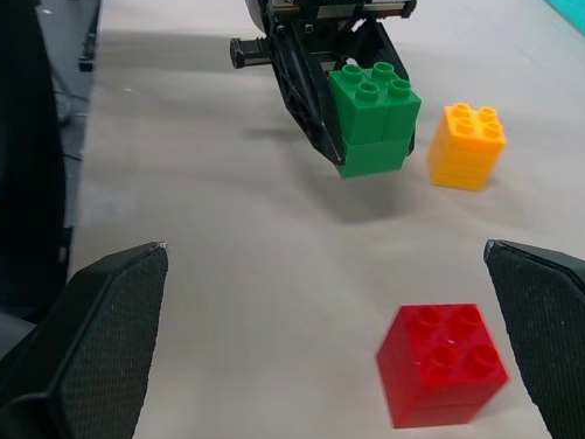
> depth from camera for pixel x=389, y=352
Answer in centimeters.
about 17.4 centimeters
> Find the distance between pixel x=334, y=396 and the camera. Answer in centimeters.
about 17.4 centimeters
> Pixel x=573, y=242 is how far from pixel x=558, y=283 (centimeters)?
about 20.4 centimeters
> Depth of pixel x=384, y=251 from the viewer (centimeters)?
about 22.7 centimeters
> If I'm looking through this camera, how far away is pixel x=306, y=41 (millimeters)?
about 228 millimeters
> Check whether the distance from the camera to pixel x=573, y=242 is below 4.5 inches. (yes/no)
no
